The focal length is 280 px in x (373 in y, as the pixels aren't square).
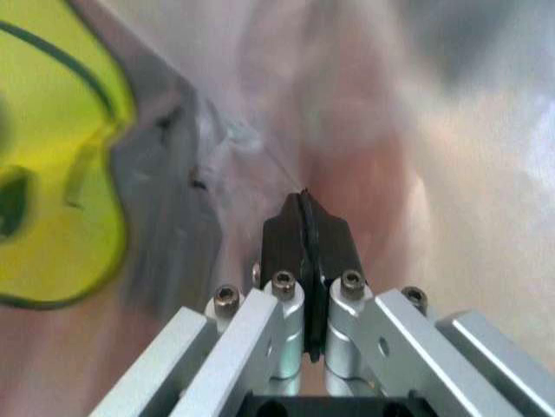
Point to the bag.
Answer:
[69, 174]

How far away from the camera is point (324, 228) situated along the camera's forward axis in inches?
4.47
